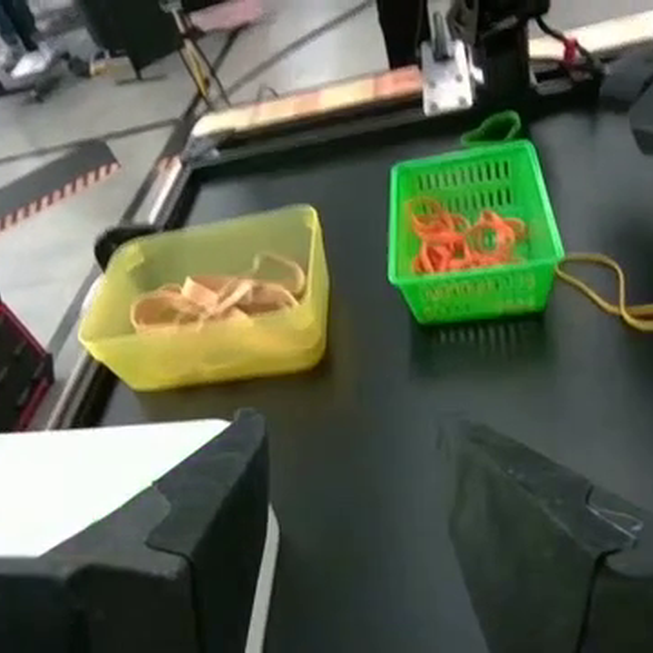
[request] Find the true width of the green basket @ [487, 178]. Measure in centimeters. Digits only.
[reply] 11.3
